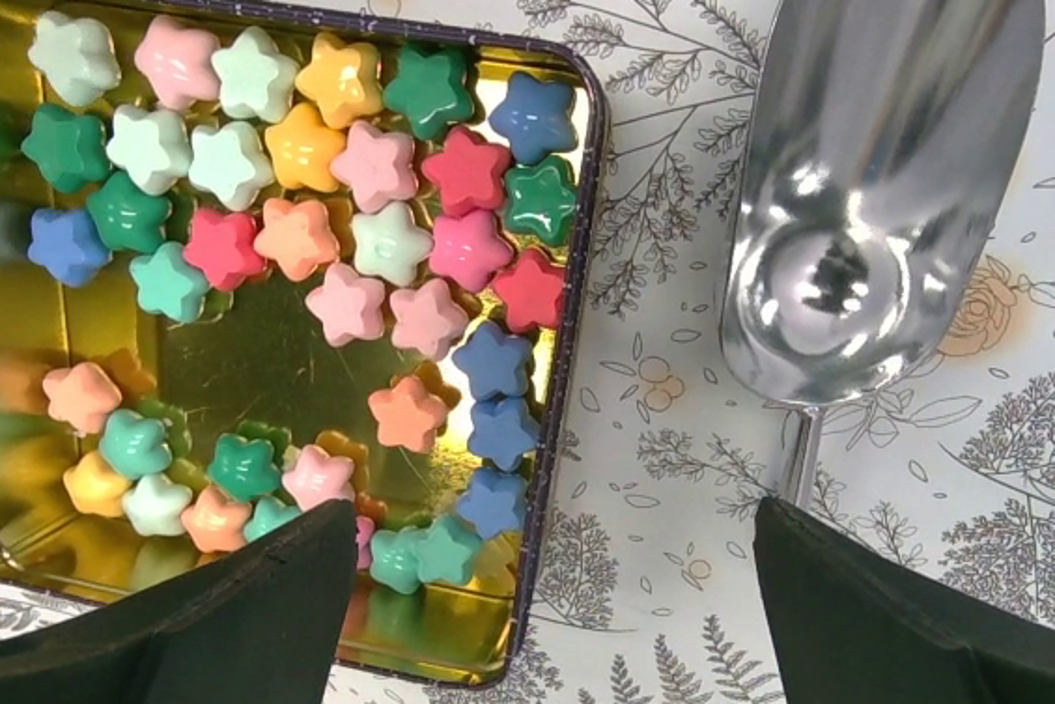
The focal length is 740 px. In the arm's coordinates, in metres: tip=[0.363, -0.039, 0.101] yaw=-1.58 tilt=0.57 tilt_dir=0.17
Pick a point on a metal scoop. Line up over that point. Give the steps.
Metal scoop: at (900, 73)
Where the gripper would land: (591, 395)
Error right in the image ≈ 0.065 m
Error up in the image ≈ 0.087 m
Image right, in the arm's axes = (cos(yaw), sin(yaw)) = (cos(-1.58), sin(-1.58)) = (-0.009, -1.000)
Image up, in the arm's axes = (-sin(yaw), cos(yaw)) = (1.000, -0.009)
Move = error right × image right + error up × image up = 0.065 × (-0.009, -1.000) + 0.087 × (1.000, -0.009) = (0.086, -0.066) m
Target = tip + move = (0.363, -0.039) + (0.086, -0.066) = (0.449, -0.105) m
Distance to move = √(0.086² + (-0.066)²) = 0.108 m
Lined up before the move (within 0.02 m)? 0.108 ≥ 0.02, so no
